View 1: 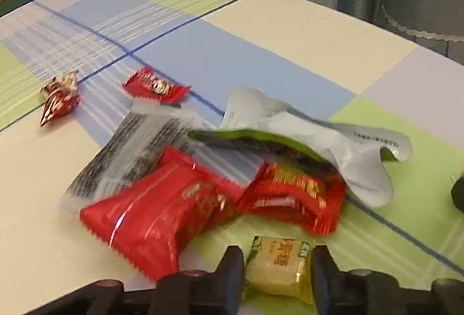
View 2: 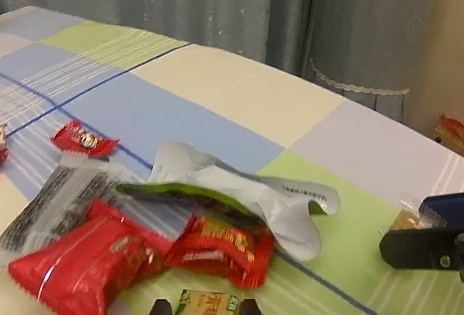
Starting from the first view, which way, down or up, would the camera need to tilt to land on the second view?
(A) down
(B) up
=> B
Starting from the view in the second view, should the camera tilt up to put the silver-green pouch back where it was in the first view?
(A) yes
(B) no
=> B
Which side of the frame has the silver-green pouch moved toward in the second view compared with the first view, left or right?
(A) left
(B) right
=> A
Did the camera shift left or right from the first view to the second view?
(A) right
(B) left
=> A
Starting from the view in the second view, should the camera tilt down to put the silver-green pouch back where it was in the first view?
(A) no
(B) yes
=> B
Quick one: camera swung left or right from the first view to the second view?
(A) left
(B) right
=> B
